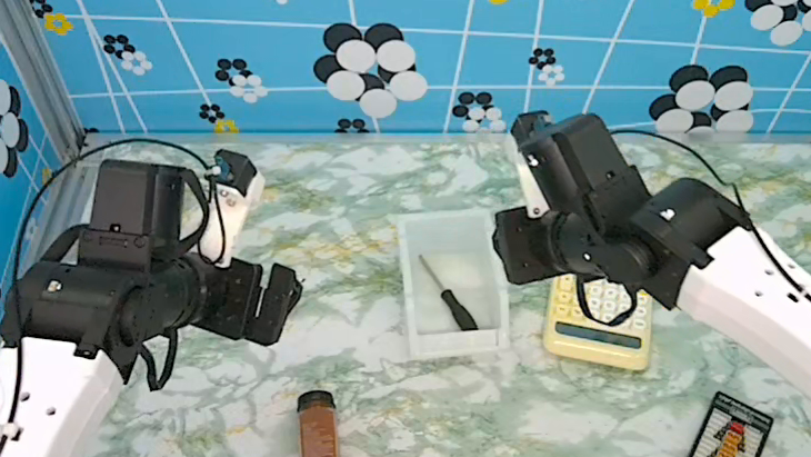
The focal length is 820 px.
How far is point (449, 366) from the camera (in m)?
0.985
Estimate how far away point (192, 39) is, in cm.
114.6
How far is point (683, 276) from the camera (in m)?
0.543
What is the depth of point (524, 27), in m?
1.121
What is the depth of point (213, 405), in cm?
96.0
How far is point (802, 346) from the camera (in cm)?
49.8
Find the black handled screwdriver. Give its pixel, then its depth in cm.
(461, 316), 101.8 cm
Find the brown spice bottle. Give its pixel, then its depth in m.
(319, 419), 0.910 m
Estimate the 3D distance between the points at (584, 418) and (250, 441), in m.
0.385
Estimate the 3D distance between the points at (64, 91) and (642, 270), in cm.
95.2
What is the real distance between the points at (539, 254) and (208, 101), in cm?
69.3
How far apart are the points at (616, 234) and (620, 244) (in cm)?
1.0
